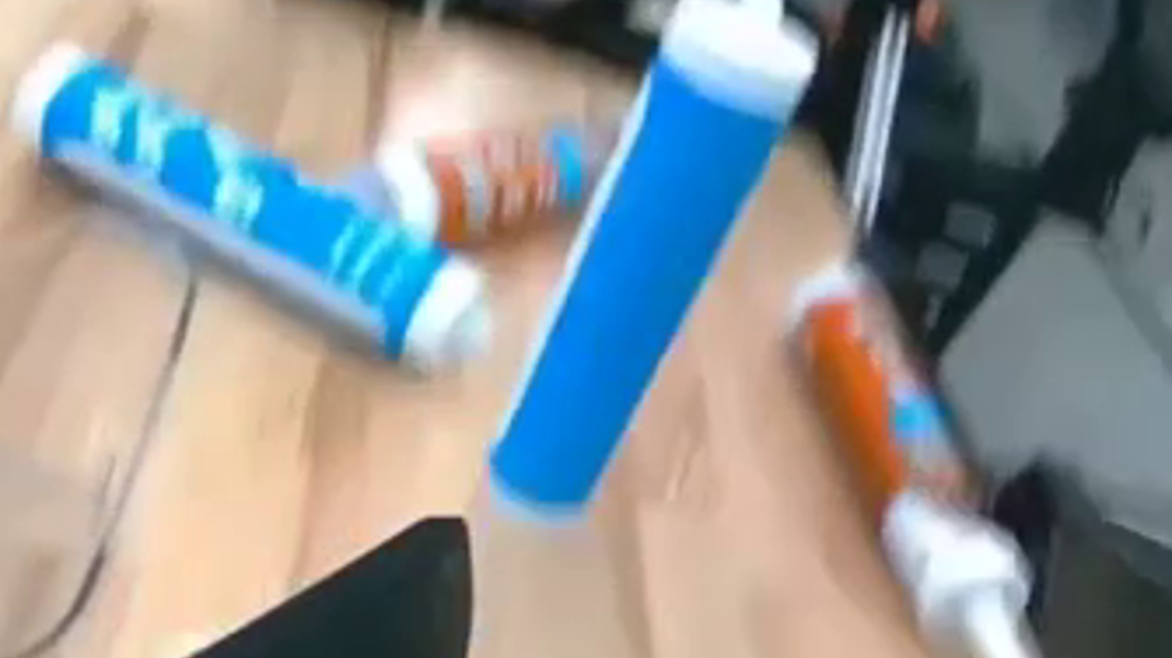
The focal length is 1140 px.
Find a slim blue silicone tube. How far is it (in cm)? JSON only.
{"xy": [732, 68], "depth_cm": 34.0}
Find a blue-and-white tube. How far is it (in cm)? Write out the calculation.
Position in the image: (281, 225)
Edges: (21, 84), (485, 343)
Size in the image = sqrt((485 - 21)**2 + (343 - 84)**2) = 531 px
Actual size ~ 23.1 cm
Distance = focal length * actual size / size in the image = 1140 * 23.1 / 531 = 49.6 cm
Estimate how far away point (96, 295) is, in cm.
46.4
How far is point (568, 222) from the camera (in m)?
0.655
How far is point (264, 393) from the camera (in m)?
0.461
